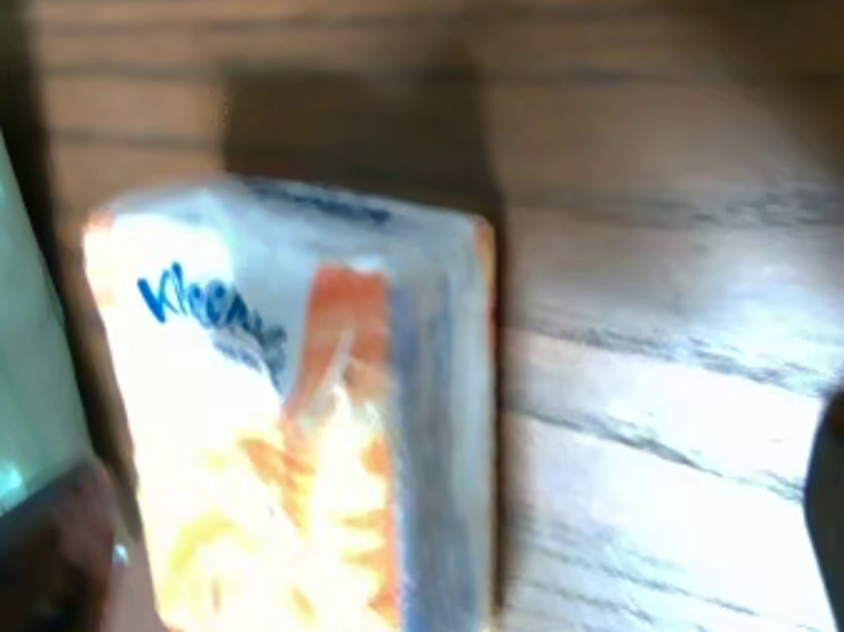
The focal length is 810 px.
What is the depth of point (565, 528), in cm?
11.9
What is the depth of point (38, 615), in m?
0.077
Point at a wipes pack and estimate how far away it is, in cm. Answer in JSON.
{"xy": [293, 296], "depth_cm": 9.5}
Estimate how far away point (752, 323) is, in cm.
9.5
